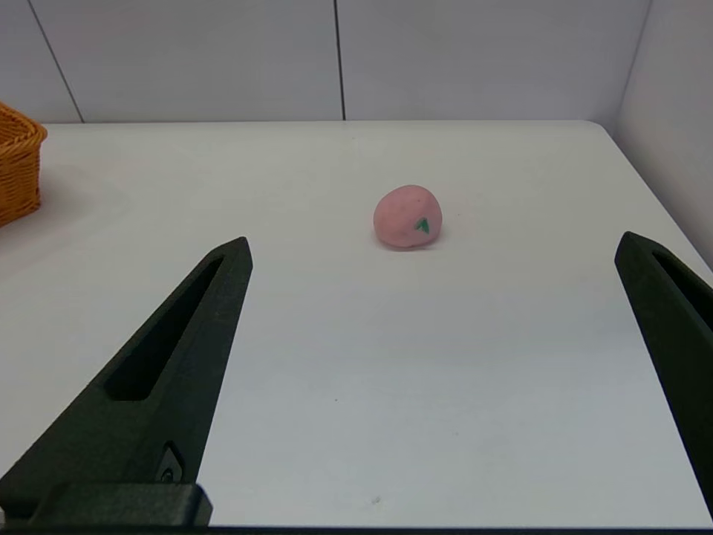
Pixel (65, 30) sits 635 millimeters from the camera.
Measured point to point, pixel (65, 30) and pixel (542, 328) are 679 millimeters apart.
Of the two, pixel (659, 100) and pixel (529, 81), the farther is pixel (529, 81).
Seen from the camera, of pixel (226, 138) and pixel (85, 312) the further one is pixel (226, 138).
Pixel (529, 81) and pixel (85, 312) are 564 millimeters apart.
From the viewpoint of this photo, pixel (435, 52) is 599 millimeters away.
